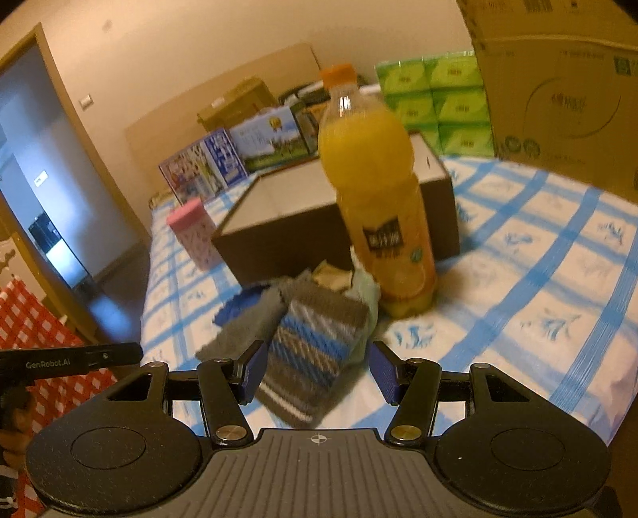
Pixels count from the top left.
Check whether the distance from the camera to the striped swatch seen at <311, 351> exceeds 10 centimetres.
Yes.
i need the depth for the box seen at <279, 239>
Use cm. Number only.
40.1
How far is the surface at <257, 71> located from the surface at <245, 86> in cm? Number only.
24.9
Depth of the surface at <112, 75> from the viewer in cm? Number only.
118.0
what depth is the surface at <396, 121> at
Use cm. Number only.
23.4
Need to know the nearer one: the surface at <84, 191> or the surface at <245, 86>.
surface at <245, 86>
How far into the scene is the surface at <412, 421>, counting from the camera in cm? Number only.
6.6
Which one is farther, camera-wise: the surface at <257, 71> or the surface at <468, 48>?
surface at <257, 71>
